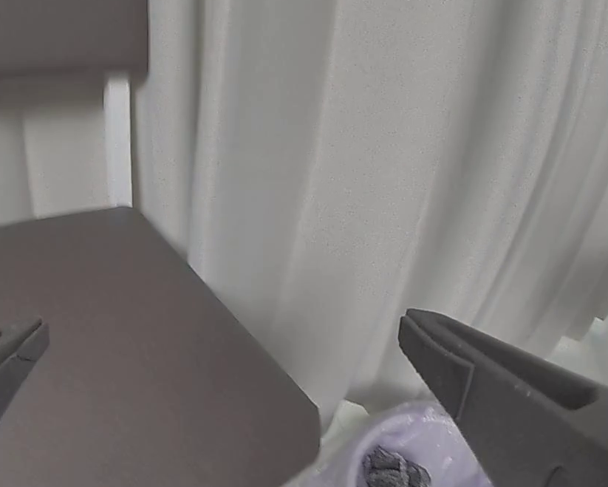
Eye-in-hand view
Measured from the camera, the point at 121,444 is nine inches away.
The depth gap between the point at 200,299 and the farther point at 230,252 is two inches.
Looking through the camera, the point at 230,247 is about sixteen inches away.
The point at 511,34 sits fifteen inches from the camera.
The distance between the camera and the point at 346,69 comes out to fifteen inches.
